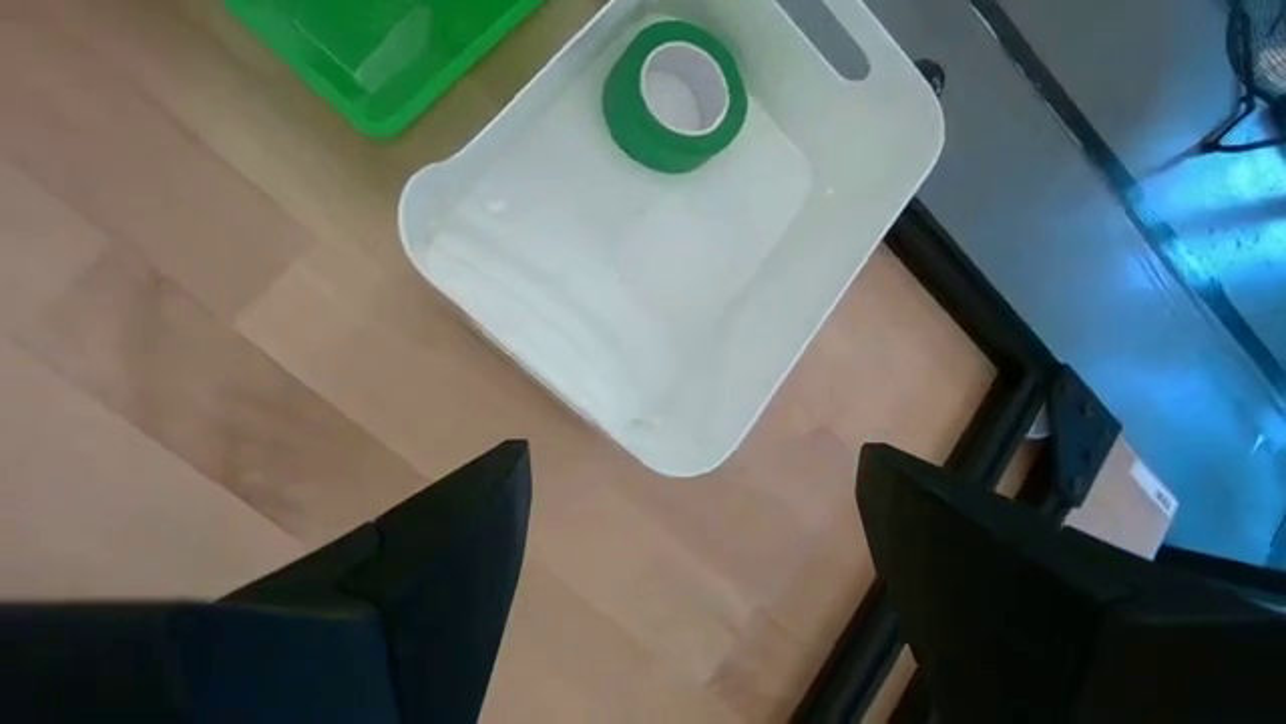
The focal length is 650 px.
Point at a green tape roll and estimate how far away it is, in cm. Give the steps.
Location: (676, 101)
Edge pixels: (634, 157), (718, 41)
Span in the image = √((718 − 634)² + (157 − 41)²) = 143 px
Physical span ≈ 6.2 cm
Depth = focal length × physical span / span in the image = 650 × 6.2 / 143 = 28.2 cm
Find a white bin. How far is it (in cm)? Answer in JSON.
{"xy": [650, 282], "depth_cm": 30.4}
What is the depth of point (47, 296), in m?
0.228
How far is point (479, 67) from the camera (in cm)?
28.4
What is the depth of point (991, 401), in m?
0.373
